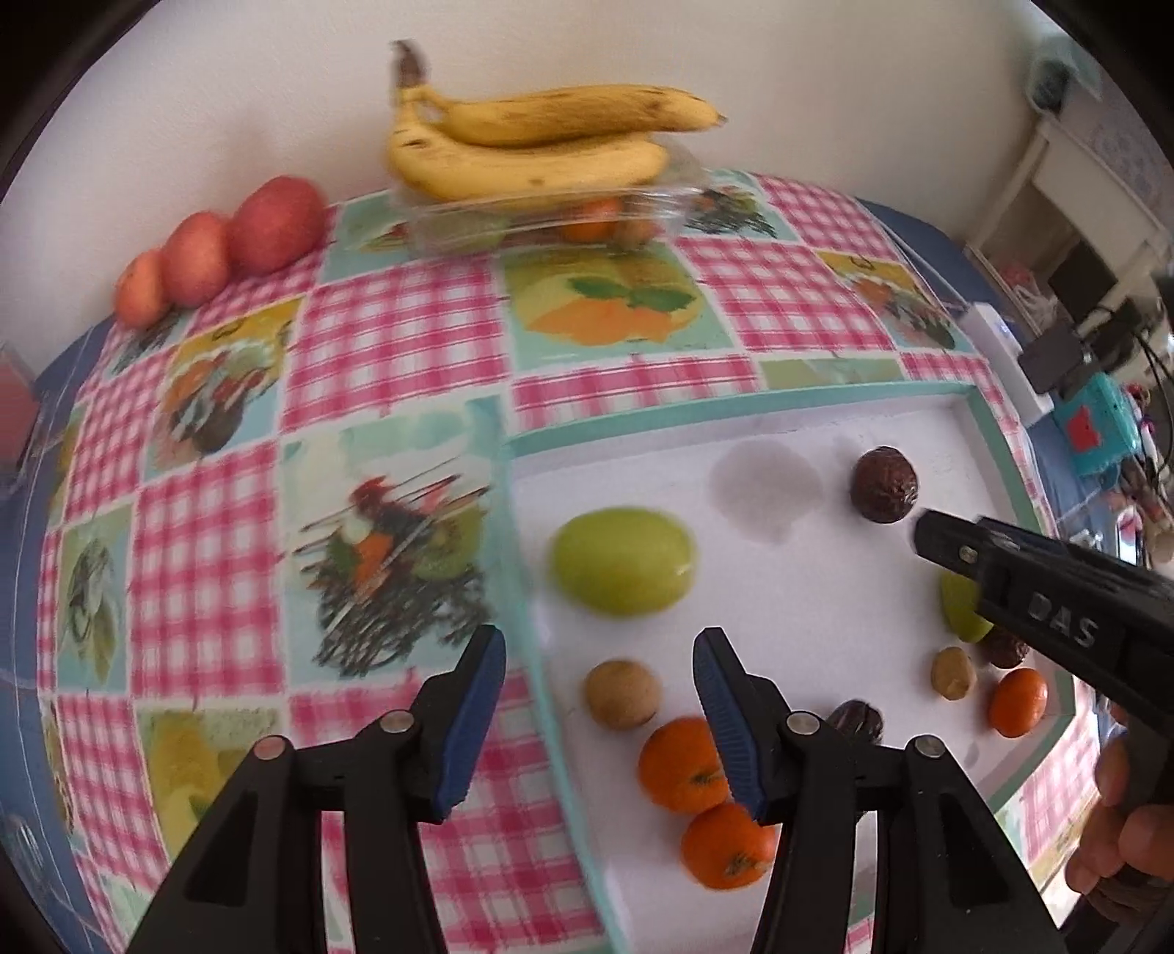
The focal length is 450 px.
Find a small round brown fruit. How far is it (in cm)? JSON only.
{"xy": [621, 690], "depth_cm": 14.5}
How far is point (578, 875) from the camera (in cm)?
13.7
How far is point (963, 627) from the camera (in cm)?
16.4
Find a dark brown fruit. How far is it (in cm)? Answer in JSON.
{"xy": [882, 475], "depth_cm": 17.6}
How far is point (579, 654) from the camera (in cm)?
16.7
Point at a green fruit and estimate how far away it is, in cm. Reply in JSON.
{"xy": [625, 561], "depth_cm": 14.4}
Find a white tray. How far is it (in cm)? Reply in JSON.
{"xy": [825, 601], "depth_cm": 18.1}
